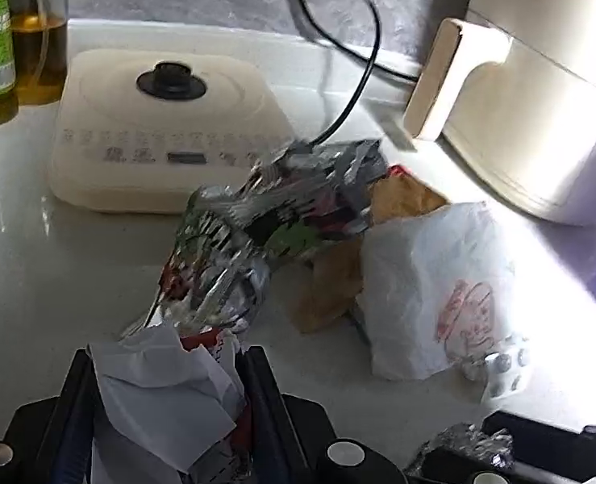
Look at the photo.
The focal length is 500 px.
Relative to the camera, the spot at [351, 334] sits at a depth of 0.263 m.
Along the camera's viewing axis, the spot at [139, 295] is 0.243 m out.
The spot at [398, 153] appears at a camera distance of 0.448 m.
